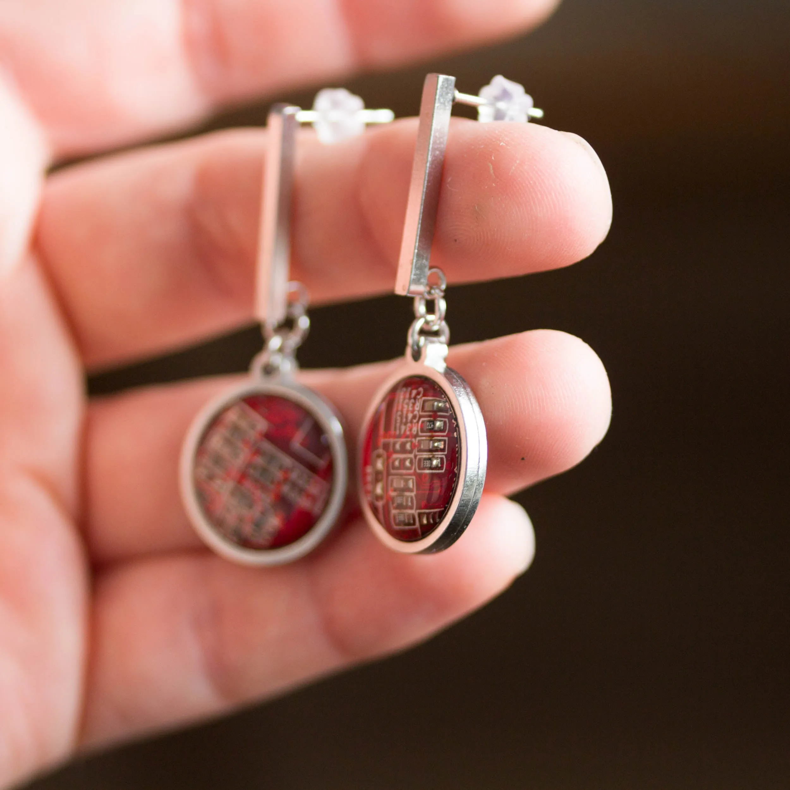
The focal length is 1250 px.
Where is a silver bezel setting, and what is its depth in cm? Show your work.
Location: (466, 458)
Opposite edges: (425, 349), (433, 553)
Apparent size = √((433 − 425)² + (553 − 349)²) = 204 px
Real size ≈ 1.9 cm
Distance from the camera = focal length × real size / apparent size = 1250 × 1.9 / 204 = 11.6 cm
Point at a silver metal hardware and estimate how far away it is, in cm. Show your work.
Location: (431, 177)
Opposite edges: (401, 295), (453, 77)
Apparent size = √((453 − 401)² + (295 − 77)²) = 224 px
Real size ≈ 2.2 cm
Distance from the camera = focal length × real size / apparent size = 1250 × 2.2 / 224 = 12.3 cm
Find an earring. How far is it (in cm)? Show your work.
Location: (425, 390)
Opposite edges: (409, 552), (452, 78)
Apparent size = √((452 − 409)² + (552 − 78)²) = 476 px
Real size ≈ 4.7 cm
Distance from the camera = focal length × real size / apparent size = 1250 × 4.7 / 476 = 12.3 cm
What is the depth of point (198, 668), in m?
0.148
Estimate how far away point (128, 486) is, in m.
0.158
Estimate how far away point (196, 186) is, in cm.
15.3
